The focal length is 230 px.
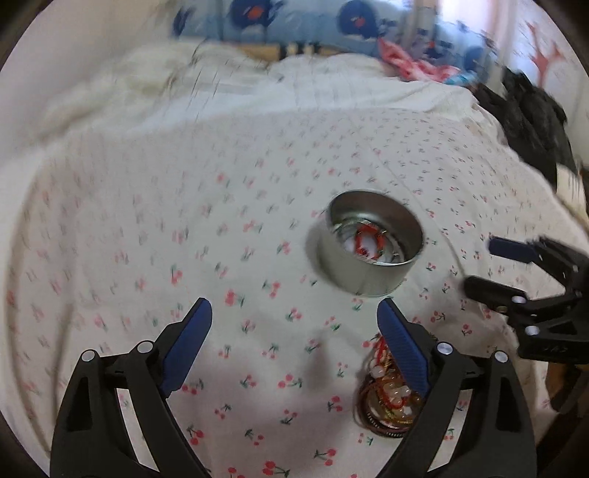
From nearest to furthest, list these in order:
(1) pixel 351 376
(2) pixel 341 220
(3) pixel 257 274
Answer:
1. (1) pixel 351 376
2. (3) pixel 257 274
3. (2) pixel 341 220

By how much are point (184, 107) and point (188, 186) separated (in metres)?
0.38

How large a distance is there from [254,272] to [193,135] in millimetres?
335

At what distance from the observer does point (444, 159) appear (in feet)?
1.16

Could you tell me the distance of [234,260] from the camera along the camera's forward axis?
0.715 feet

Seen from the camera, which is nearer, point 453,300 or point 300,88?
point 453,300

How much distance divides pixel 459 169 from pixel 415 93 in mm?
424

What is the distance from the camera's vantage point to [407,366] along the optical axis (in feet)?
0.23

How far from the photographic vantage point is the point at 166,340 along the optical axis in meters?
0.07

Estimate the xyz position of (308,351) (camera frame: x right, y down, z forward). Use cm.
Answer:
(1.3, 9.3, 17.1)

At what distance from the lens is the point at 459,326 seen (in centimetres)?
17.8

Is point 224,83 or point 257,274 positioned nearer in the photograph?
point 257,274

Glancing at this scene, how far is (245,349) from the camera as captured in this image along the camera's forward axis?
17.1 cm

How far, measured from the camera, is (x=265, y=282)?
20.6 centimetres

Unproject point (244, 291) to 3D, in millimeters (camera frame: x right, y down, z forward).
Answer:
(-44, 47, 201)

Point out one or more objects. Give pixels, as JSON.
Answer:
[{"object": "red cord bracelet", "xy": [368, 239]}]

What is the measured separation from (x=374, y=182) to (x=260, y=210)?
0.556 ft

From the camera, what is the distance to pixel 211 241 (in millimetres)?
229
